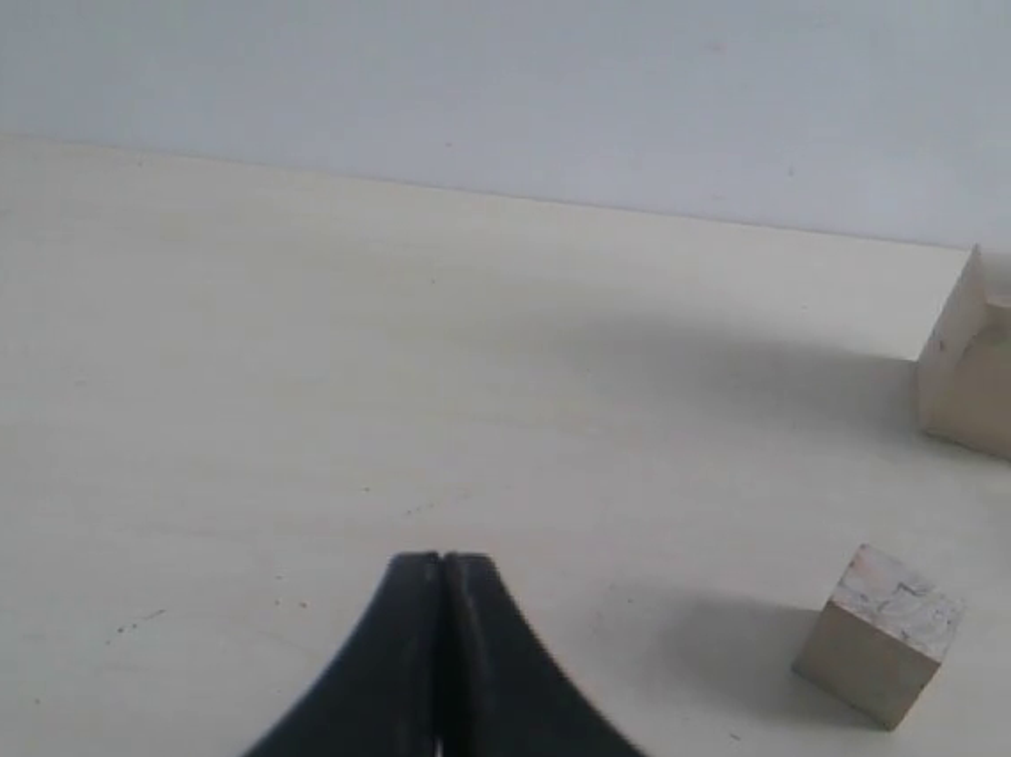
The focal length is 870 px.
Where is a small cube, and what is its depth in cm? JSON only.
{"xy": [882, 632], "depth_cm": 29.7}
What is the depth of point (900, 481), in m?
0.43
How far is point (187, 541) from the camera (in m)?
0.35
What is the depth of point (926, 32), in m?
0.58
